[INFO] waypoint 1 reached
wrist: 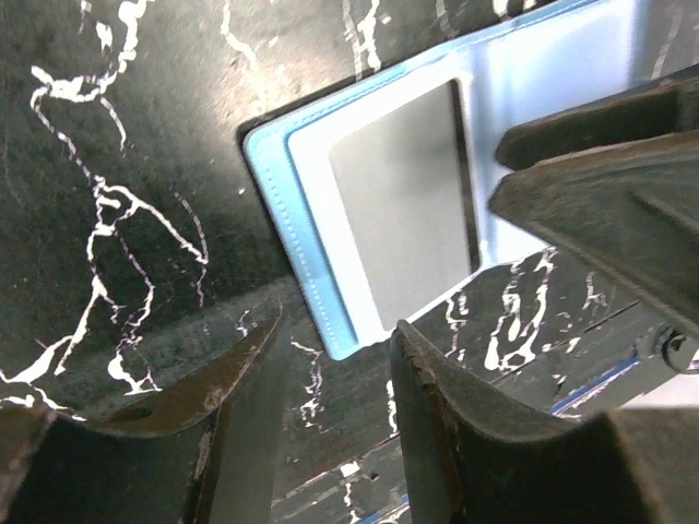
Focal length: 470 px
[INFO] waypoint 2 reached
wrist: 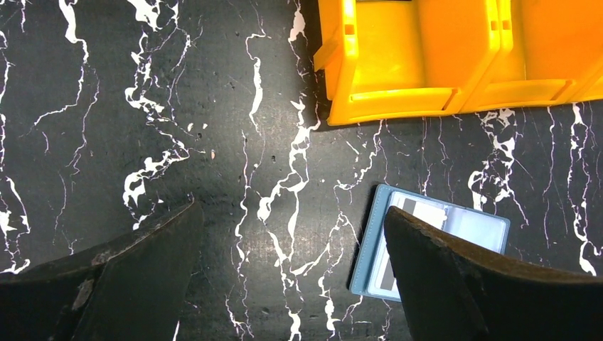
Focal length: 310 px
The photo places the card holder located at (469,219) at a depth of 299 mm.
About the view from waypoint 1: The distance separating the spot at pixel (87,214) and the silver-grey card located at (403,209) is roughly 101 mm.
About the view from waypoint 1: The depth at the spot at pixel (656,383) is 419 mm.
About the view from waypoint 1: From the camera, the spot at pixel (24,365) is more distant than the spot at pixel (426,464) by 58 mm.
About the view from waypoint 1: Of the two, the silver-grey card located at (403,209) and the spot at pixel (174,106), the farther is the silver-grey card located at (403,209).
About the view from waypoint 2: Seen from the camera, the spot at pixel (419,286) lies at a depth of 107 mm.
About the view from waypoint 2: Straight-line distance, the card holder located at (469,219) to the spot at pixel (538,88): 133 mm.
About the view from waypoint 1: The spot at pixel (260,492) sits 100 mm from the camera.
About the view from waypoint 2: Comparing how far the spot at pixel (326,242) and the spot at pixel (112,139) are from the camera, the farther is the spot at pixel (326,242).
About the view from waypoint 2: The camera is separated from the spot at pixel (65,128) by 233 mm.
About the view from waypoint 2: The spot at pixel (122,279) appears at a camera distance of 82 mm.
